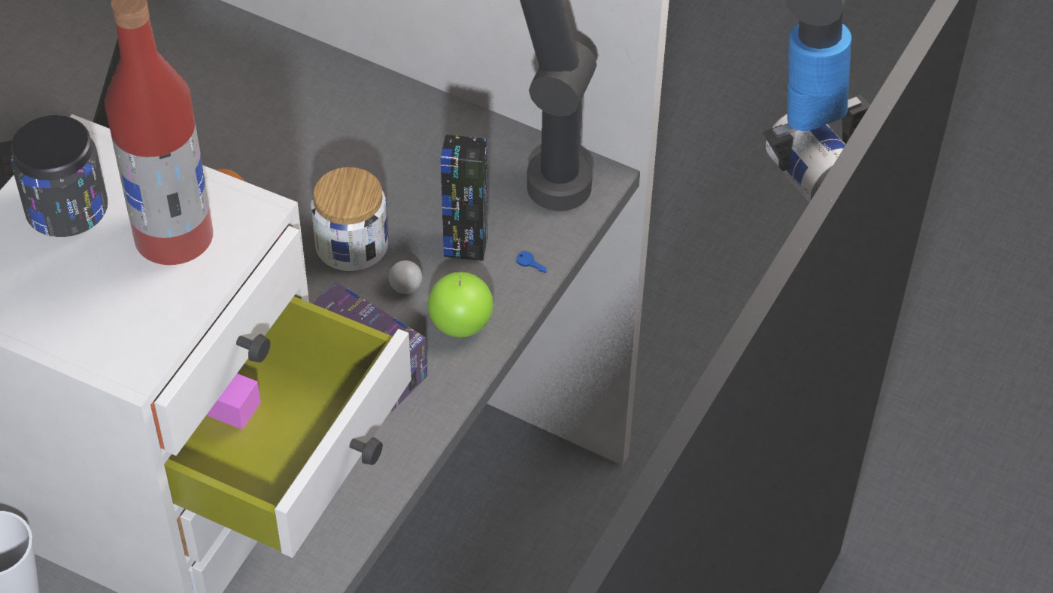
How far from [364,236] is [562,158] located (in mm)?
261

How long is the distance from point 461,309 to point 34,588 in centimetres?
56.6

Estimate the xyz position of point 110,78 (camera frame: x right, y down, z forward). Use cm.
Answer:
(-51.5, -27.0, 248.0)

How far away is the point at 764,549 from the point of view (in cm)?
225.3

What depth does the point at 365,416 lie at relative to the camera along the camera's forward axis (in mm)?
1967

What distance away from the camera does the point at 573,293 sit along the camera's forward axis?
277.6 cm

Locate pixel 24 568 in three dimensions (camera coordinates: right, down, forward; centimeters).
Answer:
(-51.1, 27.7, 203.7)

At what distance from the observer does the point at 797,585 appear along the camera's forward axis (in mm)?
2637

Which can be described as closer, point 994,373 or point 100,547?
point 100,547

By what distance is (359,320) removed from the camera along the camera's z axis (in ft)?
7.445

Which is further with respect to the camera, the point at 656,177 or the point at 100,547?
the point at 656,177

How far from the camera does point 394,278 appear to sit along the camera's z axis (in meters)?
2.365

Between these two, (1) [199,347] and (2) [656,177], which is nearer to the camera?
(1) [199,347]

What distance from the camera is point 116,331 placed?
1852 mm

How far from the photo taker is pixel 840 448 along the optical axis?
249.0cm

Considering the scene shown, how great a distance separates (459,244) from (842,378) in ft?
1.590

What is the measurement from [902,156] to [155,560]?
863mm

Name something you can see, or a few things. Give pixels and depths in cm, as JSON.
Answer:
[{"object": "ball", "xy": [405, 277], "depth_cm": 236.1}, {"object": "box", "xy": [464, 196], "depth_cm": 233.8}]
